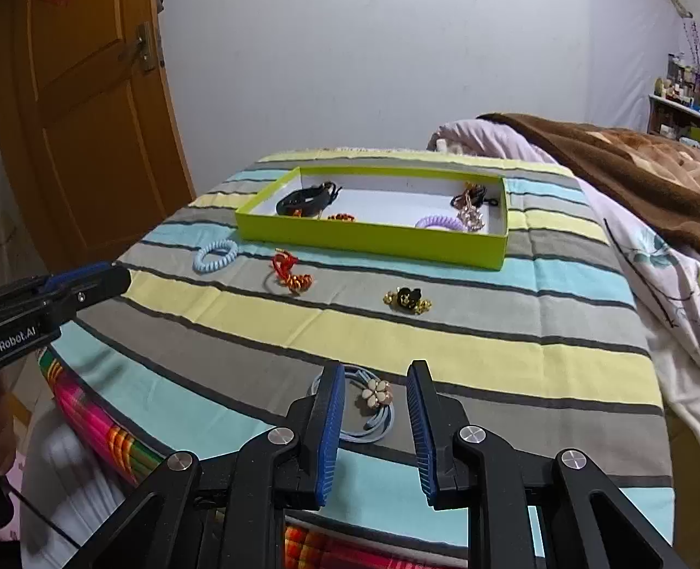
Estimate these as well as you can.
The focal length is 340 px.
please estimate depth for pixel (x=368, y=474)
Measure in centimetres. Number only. 15.1
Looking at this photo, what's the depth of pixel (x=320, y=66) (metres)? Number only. 1.178
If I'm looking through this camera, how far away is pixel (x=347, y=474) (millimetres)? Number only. 151
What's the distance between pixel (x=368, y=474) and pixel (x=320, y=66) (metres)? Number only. 1.437
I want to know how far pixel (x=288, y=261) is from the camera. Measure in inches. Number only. 11.4
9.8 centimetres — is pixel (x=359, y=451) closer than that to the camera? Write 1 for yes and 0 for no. 0
